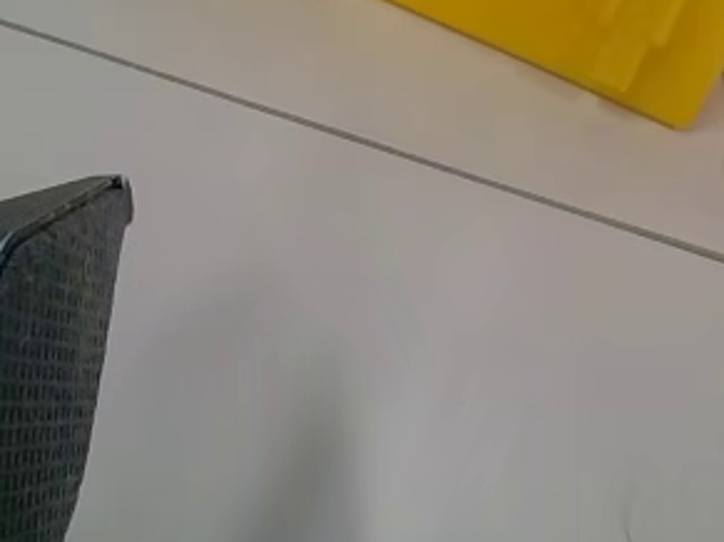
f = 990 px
Checking: how far is pixel (x=566, y=140) from my camera right now?
a. 10.5 inches
b. 5.8 inches
a

Which one is more in the foreground, pixel (x=349, y=120) or pixel (x=690, y=491)?
a. pixel (x=690, y=491)
b. pixel (x=349, y=120)
a

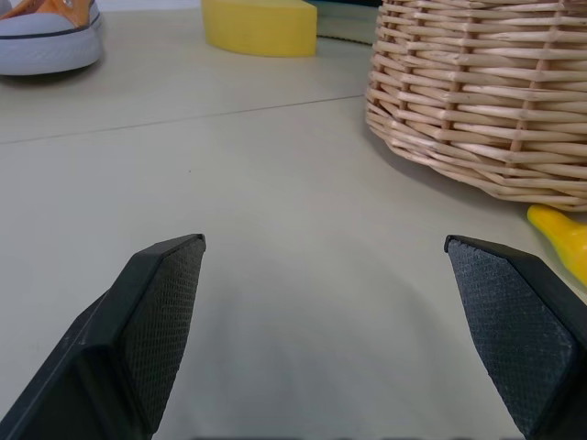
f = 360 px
Checking: how far is pixel (x=259, y=32) from my camera right now?
a. 7.9 inches
b. 15.2 inches
b

Which one is more in the foreground, pixel (x=401, y=327) or pixel (x=422, y=32)?
a. pixel (x=401, y=327)
b. pixel (x=422, y=32)
a

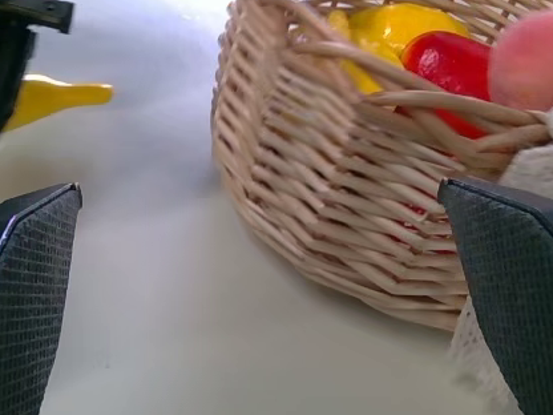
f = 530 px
Checking: how far is pixel (x=173, y=47) from my camera right now?
a. 14.1 inches
b. 22.2 inches
c. 9.0 inches
a

Which one is more in the foreground, pixel (x=532, y=222) or pixel (x=188, y=132)?
a. pixel (x=188, y=132)
b. pixel (x=532, y=222)
b

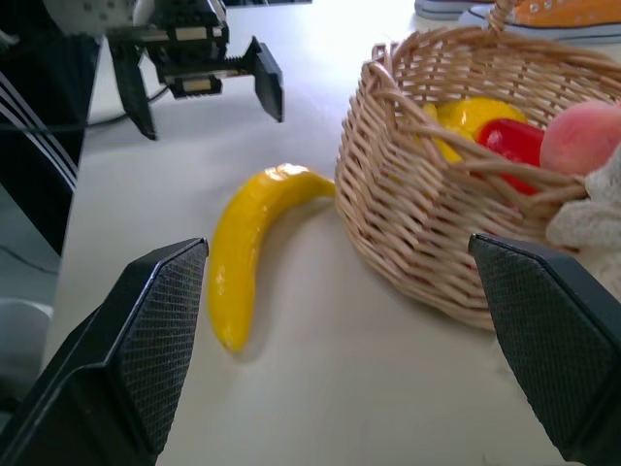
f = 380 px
Checking: how far is pixel (x=253, y=336) from my camera right now?
a. 12.9 inches
b. 5.7 inches
c. 19.2 inches
d. 8.6 inches
d

Which one is more in the foreground, pixel (x=585, y=369) or pixel (x=218, y=55)?
a. pixel (x=218, y=55)
b. pixel (x=585, y=369)
b

